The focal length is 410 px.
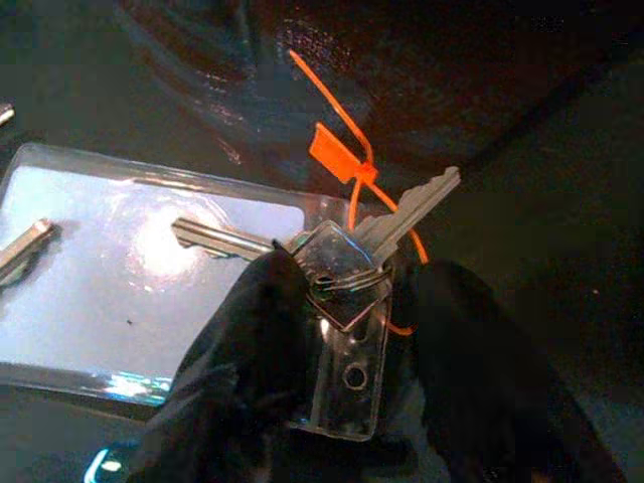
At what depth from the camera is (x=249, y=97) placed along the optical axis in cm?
11.7

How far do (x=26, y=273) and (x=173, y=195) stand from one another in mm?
42

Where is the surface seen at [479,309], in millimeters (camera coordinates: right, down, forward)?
(31, 14, 79)

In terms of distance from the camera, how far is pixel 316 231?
107 millimetres

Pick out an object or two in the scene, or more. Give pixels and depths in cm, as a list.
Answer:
- keys [387,234]: 10.4 cm

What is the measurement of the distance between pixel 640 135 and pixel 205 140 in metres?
0.130

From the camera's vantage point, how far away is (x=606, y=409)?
105 millimetres

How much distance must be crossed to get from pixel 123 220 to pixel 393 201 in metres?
0.076

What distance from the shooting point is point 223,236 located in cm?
10.9

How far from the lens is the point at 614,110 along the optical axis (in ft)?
0.405

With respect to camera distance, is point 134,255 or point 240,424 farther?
point 134,255

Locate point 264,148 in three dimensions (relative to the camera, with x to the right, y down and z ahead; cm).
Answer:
(-1.7, -2.6, 11.9)

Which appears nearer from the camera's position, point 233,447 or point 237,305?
point 233,447

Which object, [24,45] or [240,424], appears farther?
[24,45]

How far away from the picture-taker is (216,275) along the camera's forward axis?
0.107 m

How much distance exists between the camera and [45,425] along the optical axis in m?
0.097

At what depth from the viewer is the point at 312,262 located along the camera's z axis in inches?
4.14

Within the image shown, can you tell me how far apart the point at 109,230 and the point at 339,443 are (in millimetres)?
83
